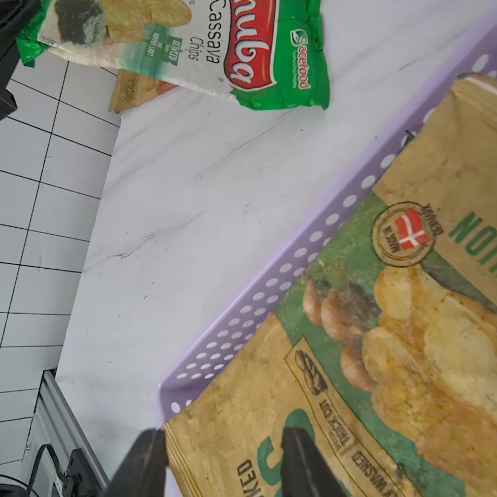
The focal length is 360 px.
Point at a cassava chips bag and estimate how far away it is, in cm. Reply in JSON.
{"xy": [220, 30], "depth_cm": 32.1}
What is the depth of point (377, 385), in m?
0.17
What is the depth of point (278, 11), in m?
0.33
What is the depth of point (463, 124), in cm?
16.3
